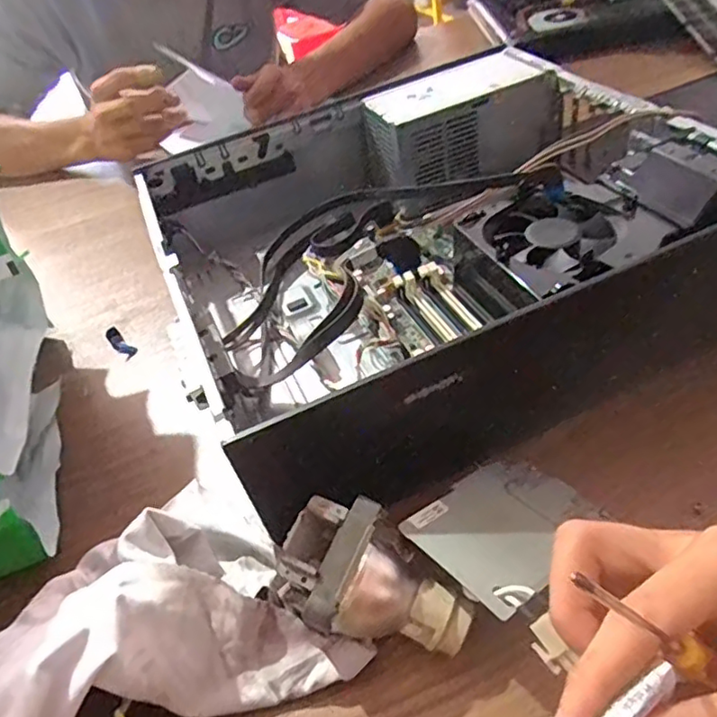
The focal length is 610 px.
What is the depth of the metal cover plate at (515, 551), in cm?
30.4
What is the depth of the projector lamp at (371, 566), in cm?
28.2
